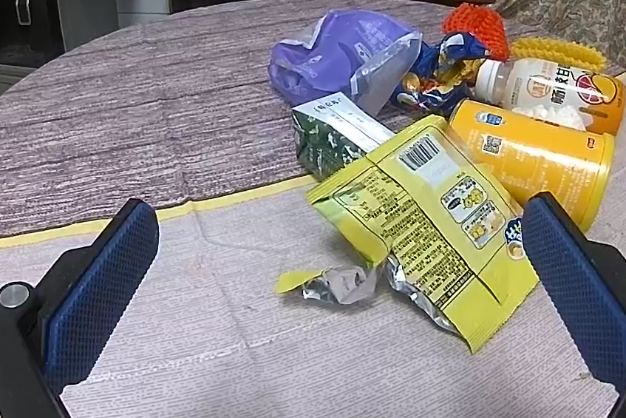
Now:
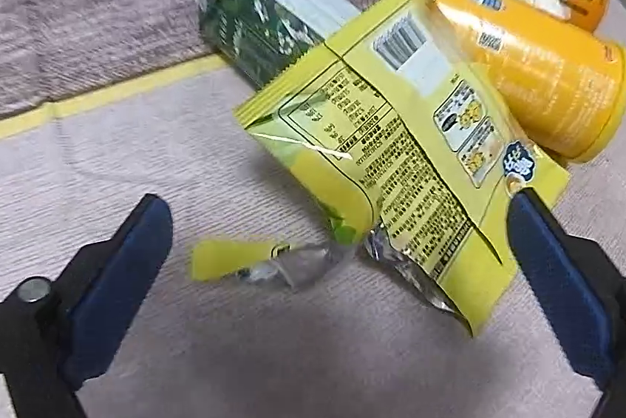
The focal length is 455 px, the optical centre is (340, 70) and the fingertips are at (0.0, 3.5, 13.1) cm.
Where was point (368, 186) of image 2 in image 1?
[389, 240]
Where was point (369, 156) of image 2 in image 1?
[390, 222]
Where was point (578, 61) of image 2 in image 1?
[563, 152]
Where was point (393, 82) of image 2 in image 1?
[410, 178]
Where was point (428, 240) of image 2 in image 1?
[434, 279]
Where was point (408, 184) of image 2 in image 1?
[420, 242]
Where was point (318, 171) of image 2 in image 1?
[354, 229]
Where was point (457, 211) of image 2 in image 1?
[460, 263]
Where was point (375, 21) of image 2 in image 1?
[401, 141]
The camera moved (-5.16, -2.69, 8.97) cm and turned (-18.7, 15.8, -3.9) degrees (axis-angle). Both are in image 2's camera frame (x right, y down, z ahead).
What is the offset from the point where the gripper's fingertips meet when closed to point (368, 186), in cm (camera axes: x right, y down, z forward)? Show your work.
Same point in image 1: (389, 240)
Lens distortion: small
Corrected for the turn = (389, 240) rotated by (18.7, -15.8, 3.9) degrees = (256, 83)
Disparity in x = 256 − 368 = -112 px
Pixels from centre = 256 − 340 = -84 px
Depth = (focal length × move right − pixels from centre × move ahead) / disparity = (455 × (-5.16) − (-84) × 8.97) / (-112) = (-2347.8 − (-753.48)) / (-112) = -1594.32 / (-112) = 14.2 cm
Right of the camera = (x − centre x) × depth / focal length = (368 − 340) × 14.2 / 455 = 0.9 cm
Down from the camera = (y − centre y) × depth / focal length = (186 − 70) × 14.2 / 455 = 3.6 cm
From the fingertips = (right, down, depth) − fingertips = (0.9, 3.6, 14.2) − (0.0, 3.5, 13.1) = (0.9, 0.1, 1.1) cm
Between the fingers? maybe
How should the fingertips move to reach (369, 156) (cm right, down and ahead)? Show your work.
Same point in image 1: (390, 222)
Lens distortion: small
Corrected for the turn = (390, 222) rotated by (18.7, -15.8, 3.9) degrees = (258, 67)
Disparity in x = 258 − 369 = -111 px
Pixels from centre = 258 − 340 = -82 px
Depth = (focal length × move right − pixels from centre × move ahead) / disparity = (455 × (-5.16) − (-82) × 8.97) / (-111) = (-2347.8 − (-735.54)) / (-111) = -1612.26 / (-111) = 14.5 cm
Right of the camera = (x − centre x) × depth / focal length = (369 − 340) × 14.5 / 455 = 0.9 cm
Down from the camera = (y − centre y) × depth / focal length = (156 − 70) × 14.5 / 455 = 2.7 cm
From the fingertips = (right, down, depth) − fingertips = (0.9, 2.7, 14.5) − (0.0, 3.5, 13.1) = (0.9, -0.8, 1.4) cm
Between the fingers? no
